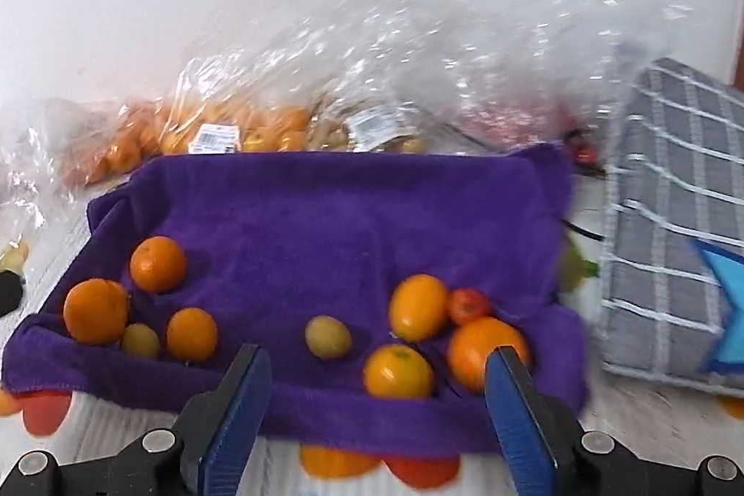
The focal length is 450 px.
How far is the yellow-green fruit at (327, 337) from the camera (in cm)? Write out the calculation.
Actual size ≈ 2.6 cm
Opposite edges: (305, 337), (351, 337)
Size in the image = 351 - 305 = 46 px
Depth = focal length × actual size / size in the image = 450 × 2.6 / 46 = 25.4 cm
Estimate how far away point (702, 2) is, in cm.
38.6
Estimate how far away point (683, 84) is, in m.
0.330
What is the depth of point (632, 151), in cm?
29.5
